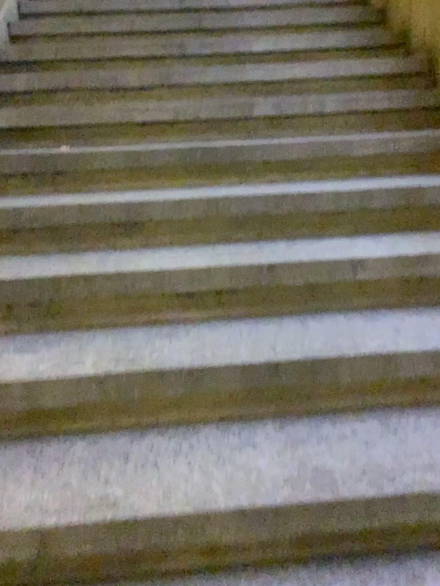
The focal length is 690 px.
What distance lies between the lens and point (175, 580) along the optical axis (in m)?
1.32

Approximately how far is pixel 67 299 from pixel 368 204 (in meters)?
0.95

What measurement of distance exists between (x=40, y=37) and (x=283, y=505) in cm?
277

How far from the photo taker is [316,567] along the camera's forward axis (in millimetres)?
1324

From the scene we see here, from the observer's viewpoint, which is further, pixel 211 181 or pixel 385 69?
pixel 385 69

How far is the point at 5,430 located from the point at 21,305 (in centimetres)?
40

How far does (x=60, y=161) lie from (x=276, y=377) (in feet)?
4.16

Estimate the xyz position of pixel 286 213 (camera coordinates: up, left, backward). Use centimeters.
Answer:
(25, -21, -215)

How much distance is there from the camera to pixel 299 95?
2796mm

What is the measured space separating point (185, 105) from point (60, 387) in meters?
1.47

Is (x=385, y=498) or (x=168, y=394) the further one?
(x=168, y=394)

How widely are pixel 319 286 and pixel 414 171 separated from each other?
2.25 ft

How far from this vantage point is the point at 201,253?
1978 millimetres

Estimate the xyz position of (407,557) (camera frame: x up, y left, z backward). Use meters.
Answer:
(-0.49, -0.35, -1.33)

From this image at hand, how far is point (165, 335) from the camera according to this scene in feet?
5.39

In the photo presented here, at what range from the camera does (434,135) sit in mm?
2554

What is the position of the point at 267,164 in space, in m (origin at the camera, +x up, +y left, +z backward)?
(0.46, -0.17, -2.47)

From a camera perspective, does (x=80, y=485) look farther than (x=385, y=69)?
No

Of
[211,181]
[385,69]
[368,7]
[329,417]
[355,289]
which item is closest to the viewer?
[329,417]

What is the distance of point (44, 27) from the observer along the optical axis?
341 centimetres

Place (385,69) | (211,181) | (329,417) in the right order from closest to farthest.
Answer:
1. (329,417)
2. (211,181)
3. (385,69)

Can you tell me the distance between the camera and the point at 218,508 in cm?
131

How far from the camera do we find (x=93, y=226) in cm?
219
